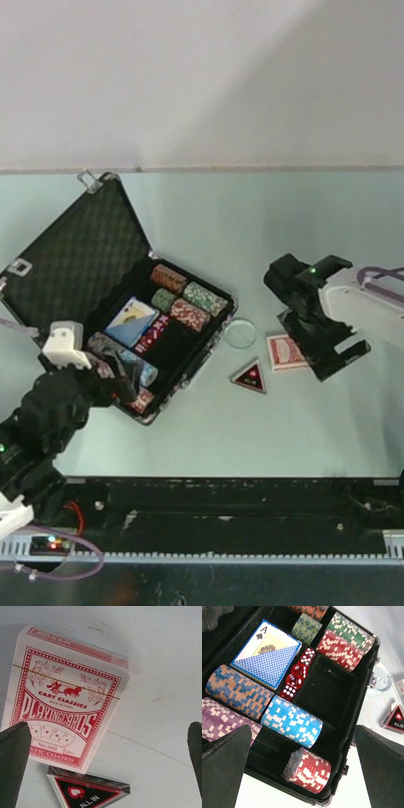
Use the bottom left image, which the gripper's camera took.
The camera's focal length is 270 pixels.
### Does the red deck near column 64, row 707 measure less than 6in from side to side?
Yes

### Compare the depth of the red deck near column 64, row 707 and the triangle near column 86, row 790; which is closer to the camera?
The red deck

